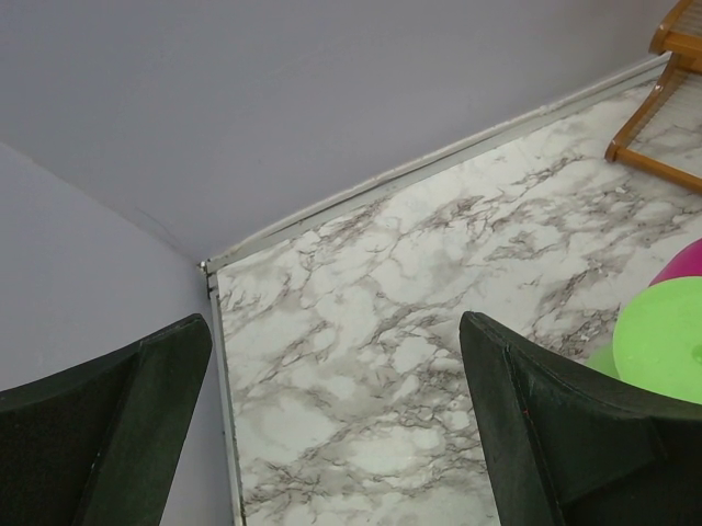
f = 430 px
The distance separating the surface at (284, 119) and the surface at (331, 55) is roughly 4 inches.
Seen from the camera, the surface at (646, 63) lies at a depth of 24 inches.
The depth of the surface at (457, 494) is 18 inches.
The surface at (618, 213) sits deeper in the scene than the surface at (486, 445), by 16 inches.
